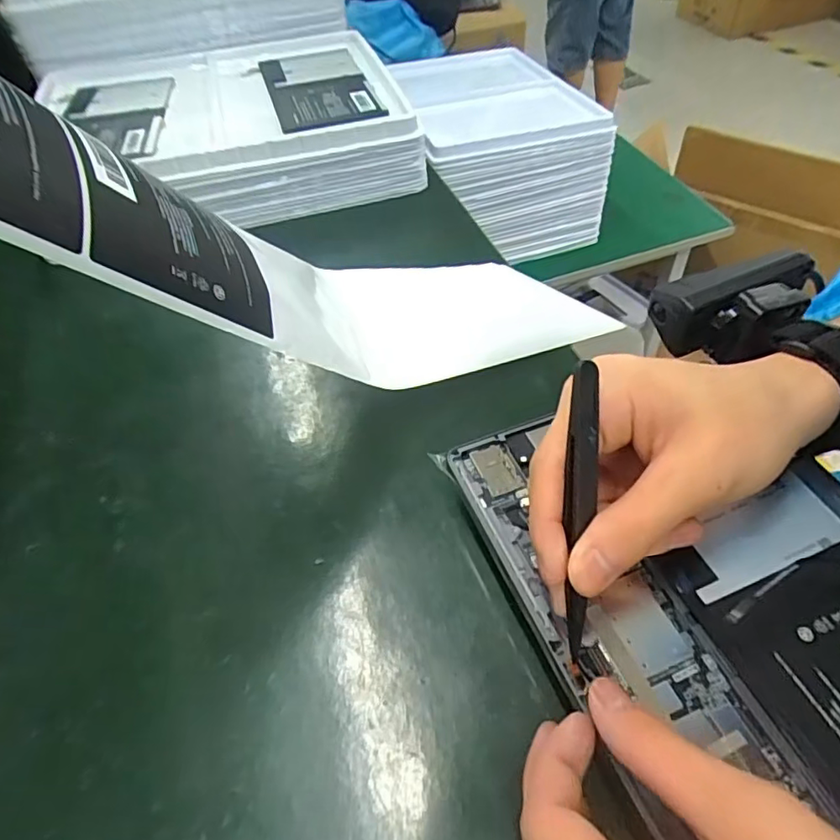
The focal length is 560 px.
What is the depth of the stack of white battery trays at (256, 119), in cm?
53.6
